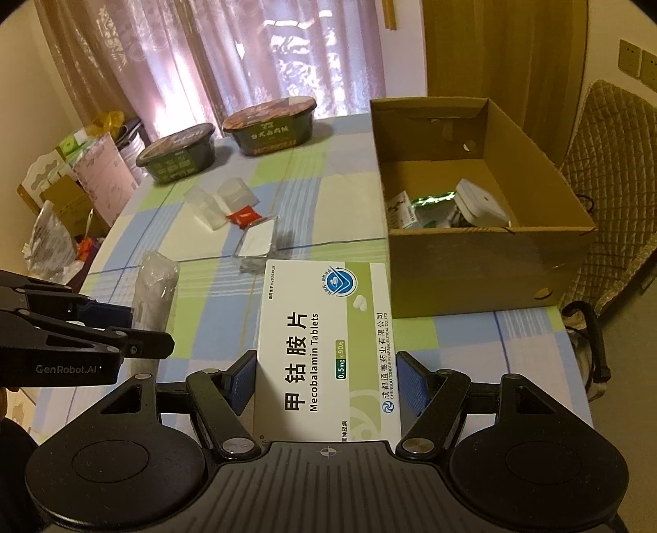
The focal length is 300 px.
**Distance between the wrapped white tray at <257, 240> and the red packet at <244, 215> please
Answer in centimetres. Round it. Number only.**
9

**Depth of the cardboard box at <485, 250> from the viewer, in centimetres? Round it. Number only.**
24

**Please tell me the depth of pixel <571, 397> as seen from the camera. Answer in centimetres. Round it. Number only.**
23

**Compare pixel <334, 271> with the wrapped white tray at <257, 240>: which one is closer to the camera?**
pixel <334, 271>

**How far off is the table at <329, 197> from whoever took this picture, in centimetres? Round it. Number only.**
49

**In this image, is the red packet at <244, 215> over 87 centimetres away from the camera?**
No

